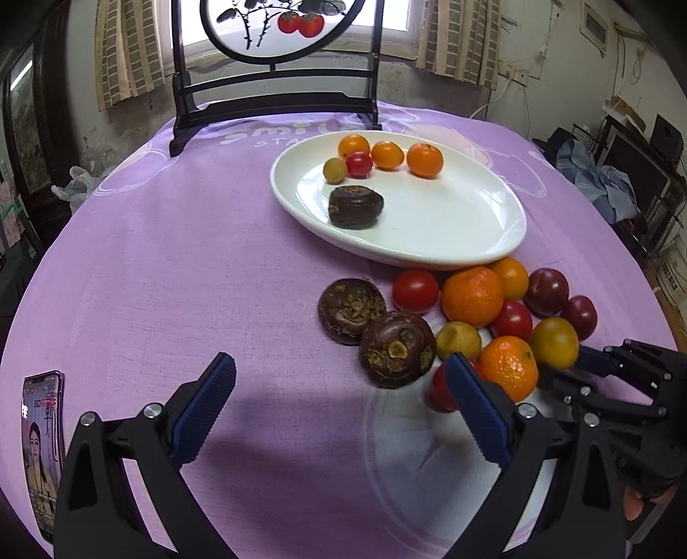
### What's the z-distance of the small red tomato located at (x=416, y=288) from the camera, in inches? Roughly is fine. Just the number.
6

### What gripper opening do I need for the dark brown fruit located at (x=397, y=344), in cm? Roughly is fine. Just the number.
4

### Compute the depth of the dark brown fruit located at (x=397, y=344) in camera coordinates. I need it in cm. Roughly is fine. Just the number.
13

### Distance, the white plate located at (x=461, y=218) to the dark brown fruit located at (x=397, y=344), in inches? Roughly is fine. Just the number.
7

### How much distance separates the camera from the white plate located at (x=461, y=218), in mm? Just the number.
240

